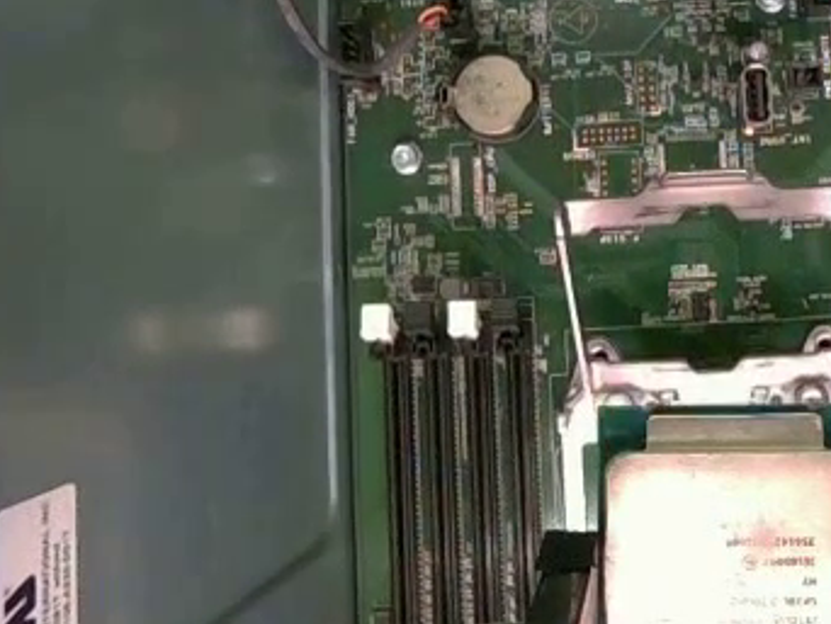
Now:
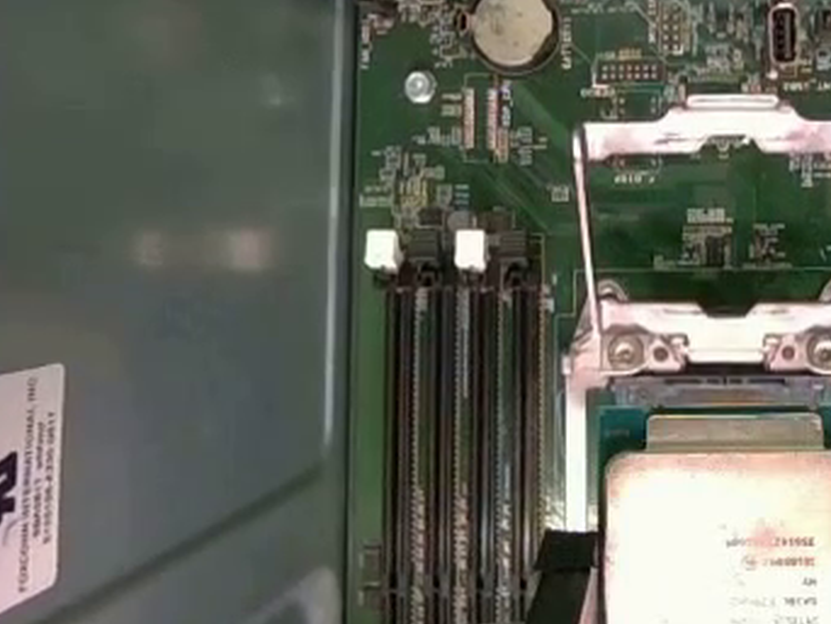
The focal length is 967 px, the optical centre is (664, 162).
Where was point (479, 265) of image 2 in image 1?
[472, 334]
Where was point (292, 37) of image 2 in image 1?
[279, 124]
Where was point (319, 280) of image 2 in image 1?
[318, 355]
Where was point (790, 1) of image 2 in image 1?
[761, 61]
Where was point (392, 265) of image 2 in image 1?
[387, 338]
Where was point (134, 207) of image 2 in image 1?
[135, 319]
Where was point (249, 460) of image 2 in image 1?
[257, 541]
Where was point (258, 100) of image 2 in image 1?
[249, 192]
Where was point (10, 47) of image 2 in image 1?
[10, 191]
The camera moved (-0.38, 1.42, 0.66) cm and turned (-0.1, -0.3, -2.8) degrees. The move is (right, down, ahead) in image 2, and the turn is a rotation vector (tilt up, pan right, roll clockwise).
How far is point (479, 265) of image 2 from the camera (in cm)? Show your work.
Same point in image 1: (472, 334)
Lens distortion: small
Without the rotation = (472, 334) rotated by (0.1, 0.3, 2.8) degrees = (469, 323)
Shift in y = 323 - 265 = 58 px
Pixels from centre = 323 - 162 = 161 px
Depth = (focal length * move down - pixels from centre * move ahead) / shift = (967 * 1.42 - 161 * 0.66) / 58 = (1373.14 - 106.26) / 58 = 1266.88 / 58 = 21.8 cm
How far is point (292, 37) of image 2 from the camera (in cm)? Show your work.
Same point in image 1: (279, 124)
Lens distortion: small
Without the rotation = (279, 124) rotated by (0.1, 0.3, 2.8) degrees = (287, 104)
Shift in y = 104 - 37 = 67 px
Pixels from centre = 104 - 162 = -58 px
Depth = (focal length * move down - pixels from centre * move ahead) / shift = (967 * 1.42 - (-58) * 0.66) / 67 = (1373.14 - (-38.28)) / 67 = 1411.42 / 67 = 21.1 cm
